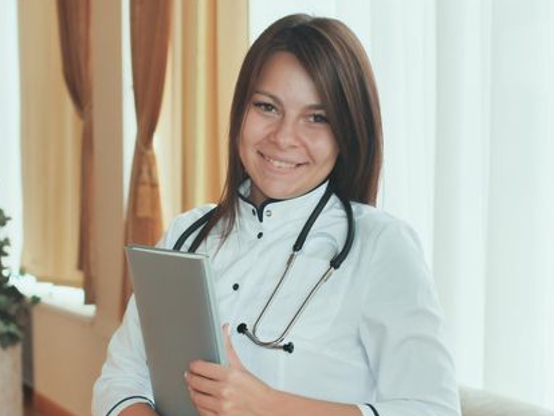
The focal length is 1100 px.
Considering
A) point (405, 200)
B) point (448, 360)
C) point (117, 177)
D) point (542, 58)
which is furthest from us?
point (117, 177)

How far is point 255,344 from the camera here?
1575 mm

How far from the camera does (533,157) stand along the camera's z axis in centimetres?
256

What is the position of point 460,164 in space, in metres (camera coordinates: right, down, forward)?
(0.47, -0.11, 2.80)

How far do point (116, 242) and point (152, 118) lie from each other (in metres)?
0.74

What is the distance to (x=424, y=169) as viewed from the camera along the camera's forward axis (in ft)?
9.82

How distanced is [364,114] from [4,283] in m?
3.60

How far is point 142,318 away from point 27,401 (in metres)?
4.80

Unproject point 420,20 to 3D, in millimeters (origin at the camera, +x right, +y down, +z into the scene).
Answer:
(390, -508, 2991)

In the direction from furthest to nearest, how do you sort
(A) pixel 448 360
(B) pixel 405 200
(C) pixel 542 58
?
(B) pixel 405 200
(C) pixel 542 58
(A) pixel 448 360

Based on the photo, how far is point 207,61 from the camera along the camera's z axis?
13.3 feet

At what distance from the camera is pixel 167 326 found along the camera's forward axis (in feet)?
5.08

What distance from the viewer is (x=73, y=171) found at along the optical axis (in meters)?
5.62

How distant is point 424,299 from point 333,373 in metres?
0.17

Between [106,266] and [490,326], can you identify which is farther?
[106,266]

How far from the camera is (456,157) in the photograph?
2802mm

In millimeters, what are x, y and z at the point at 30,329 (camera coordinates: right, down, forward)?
(-1419, 698, 6305)

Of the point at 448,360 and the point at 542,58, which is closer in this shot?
the point at 448,360

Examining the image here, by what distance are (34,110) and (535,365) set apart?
3973 millimetres

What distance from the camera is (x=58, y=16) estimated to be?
17.9 feet

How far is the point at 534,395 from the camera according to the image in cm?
259

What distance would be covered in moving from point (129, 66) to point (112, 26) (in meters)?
0.21

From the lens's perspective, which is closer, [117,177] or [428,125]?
[428,125]
